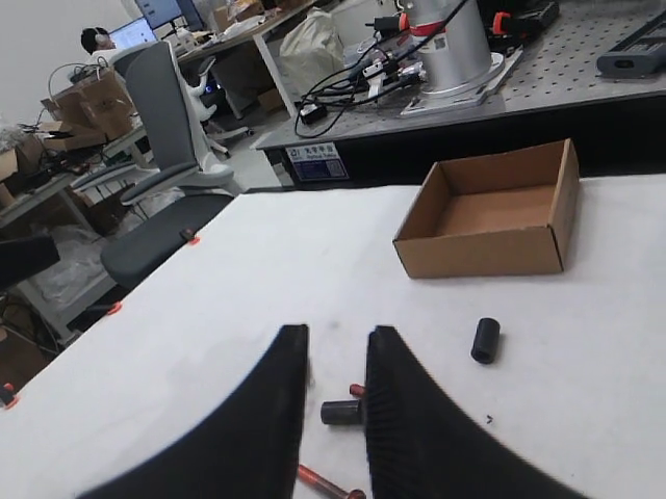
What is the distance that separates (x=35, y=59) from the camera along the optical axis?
11.170 ft

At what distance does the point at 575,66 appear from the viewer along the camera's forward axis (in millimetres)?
649

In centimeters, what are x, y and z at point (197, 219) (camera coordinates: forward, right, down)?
(183.2, -50.7, -2.4)

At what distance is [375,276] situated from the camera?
1.835 ft

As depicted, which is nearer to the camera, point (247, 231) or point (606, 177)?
point (606, 177)

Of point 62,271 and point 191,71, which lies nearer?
point 62,271

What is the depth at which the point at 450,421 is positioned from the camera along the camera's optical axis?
77mm

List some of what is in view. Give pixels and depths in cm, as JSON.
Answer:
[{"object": "sleeve", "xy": [339, 412], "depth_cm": 40.4}, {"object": "office chair", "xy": [157, 93], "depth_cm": 181.6}]

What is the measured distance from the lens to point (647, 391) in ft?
1.080

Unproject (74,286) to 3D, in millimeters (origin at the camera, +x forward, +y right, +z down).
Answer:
(2397, -1233, 280)

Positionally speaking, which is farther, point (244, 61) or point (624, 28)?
point (244, 61)

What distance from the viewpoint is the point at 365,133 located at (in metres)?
0.778

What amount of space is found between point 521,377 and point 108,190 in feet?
9.439

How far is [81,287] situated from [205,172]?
3.590ft

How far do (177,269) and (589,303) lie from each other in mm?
592

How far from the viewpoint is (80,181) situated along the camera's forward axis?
2.025m

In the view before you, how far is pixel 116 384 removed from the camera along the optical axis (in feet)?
1.966

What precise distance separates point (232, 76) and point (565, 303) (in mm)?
4819
